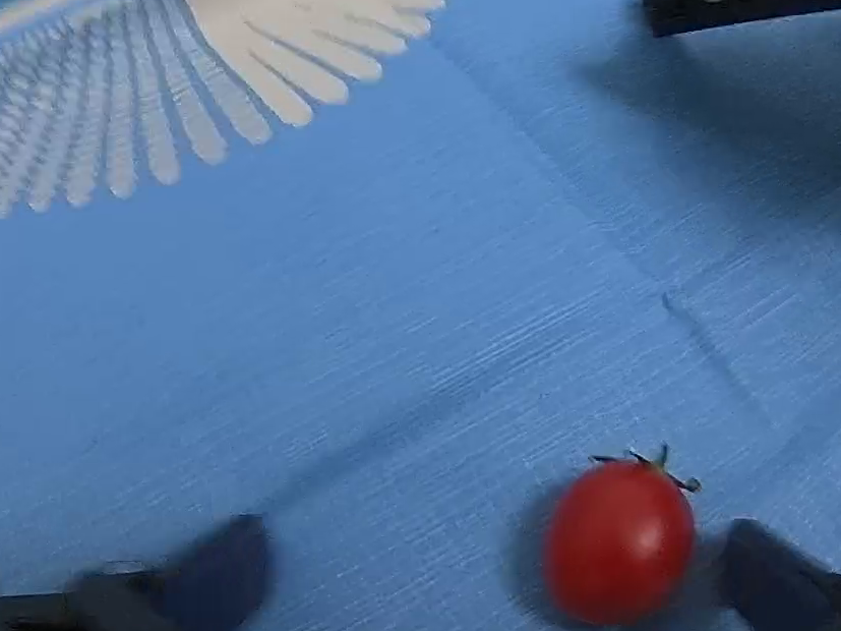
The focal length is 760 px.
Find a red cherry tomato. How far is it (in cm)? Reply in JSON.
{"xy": [617, 541], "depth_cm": 13.9}
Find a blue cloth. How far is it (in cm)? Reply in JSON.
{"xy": [320, 328], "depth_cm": 17.9}
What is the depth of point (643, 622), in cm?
14.4
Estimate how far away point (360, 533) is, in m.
0.153
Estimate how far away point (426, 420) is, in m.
0.167
